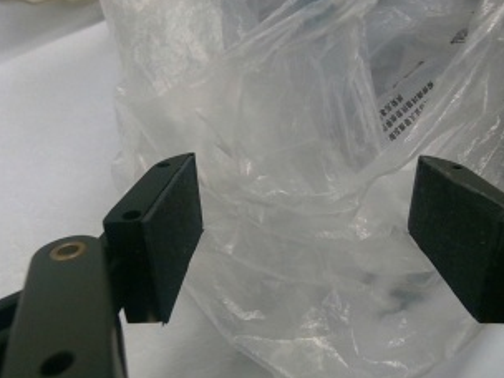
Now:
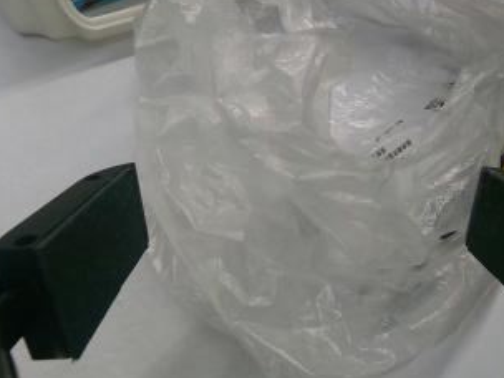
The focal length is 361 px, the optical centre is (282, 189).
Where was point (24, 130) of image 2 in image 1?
[5, 106]
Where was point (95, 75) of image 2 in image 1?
[78, 39]
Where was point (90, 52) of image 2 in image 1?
[72, 13]
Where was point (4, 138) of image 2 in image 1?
out of view
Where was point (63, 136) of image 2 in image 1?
[47, 110]
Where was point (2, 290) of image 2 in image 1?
on the gripper
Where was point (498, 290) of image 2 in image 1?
out of view
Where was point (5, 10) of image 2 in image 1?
out of view
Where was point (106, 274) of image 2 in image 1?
on the gripper
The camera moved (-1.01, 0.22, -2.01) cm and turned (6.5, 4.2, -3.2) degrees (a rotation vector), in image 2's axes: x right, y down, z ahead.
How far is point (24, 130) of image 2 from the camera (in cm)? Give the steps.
Same point in image 1: (5, 106)
Lens distortion: small
Corrected for the turn = (5, 106) rotated by (-6.5, -4.2, 3.2) degrees = (-28, 128)
Disparity in x = -28 - 24 = -52 px
Pixels from centre = -28 - 282 = -310 px
Depth = (focal length · move right - pixels from centre · move ahead) / disparity = (361 · (-1.01) - (-310) · (-2.01)) / (-52) = (-364.61 - 623.1) / (-52) = -987.71 / (-52) = 19.0 cm
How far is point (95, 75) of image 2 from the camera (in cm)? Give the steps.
Same point in image 1: (78, 39)
Lens distortion: small
Corrected for the turn = (78, 39) rotated by (-6.5, -4.2, 3.2) degrees = (59, 68)
Disparity in x = 59 - 95 = -36 px
Pixels from centre = 59 - 282 = -223 px
Depth = (focal length · move right - pixels from centre · move ahead) / disparity = (361 · (-1.01) - (-223) · (-2.01)) / (-36) = (-364.61 - 448.23) / (-36) = -812.84 / (-36) = 22.6 cm
